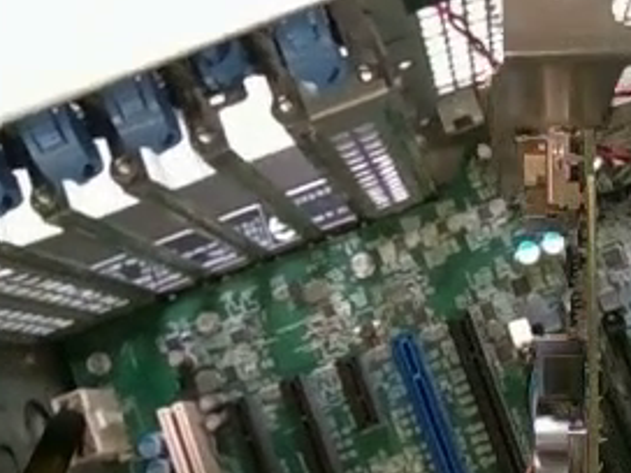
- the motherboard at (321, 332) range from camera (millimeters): 325
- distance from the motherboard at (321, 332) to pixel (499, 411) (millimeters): 69
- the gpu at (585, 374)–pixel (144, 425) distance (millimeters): 214
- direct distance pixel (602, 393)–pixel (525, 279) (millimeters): 48
